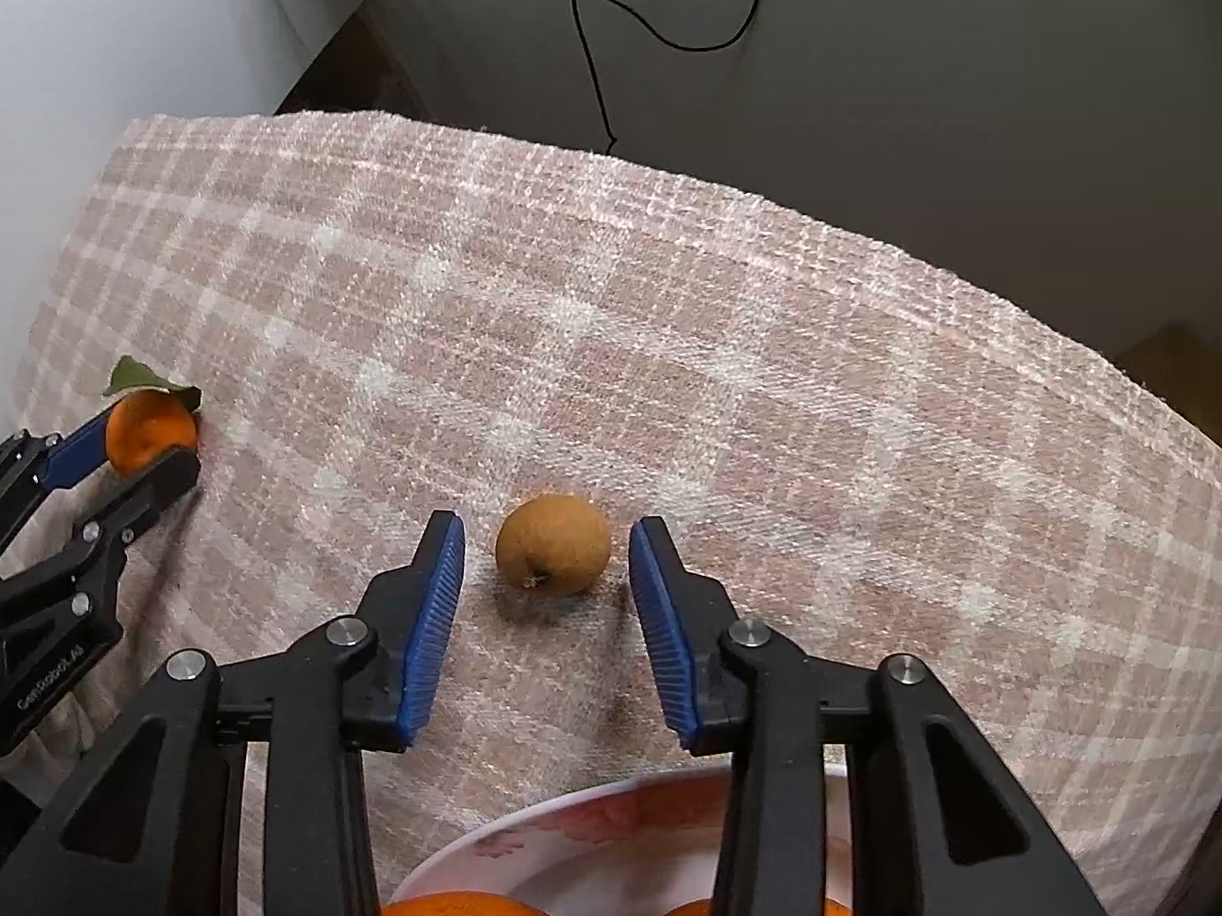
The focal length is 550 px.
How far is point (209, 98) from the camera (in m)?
0.34
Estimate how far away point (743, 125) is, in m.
0.43
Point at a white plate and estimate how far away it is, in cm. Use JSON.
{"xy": [583, 855], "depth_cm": 10.0}
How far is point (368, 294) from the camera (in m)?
0.17
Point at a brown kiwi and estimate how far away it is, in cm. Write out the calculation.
Location: (554, 545)
Endpoints: (495, 545), (610, 545)
Size in pixels = 610 - 495 = 115 px
Actual size ≈ 2.7 cm
Depth = focal length * actual size / size in pixels = 550 * 2.7 / 115 = 12.9 cm
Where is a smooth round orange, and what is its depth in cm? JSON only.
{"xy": [147, 421], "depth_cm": 15.8}
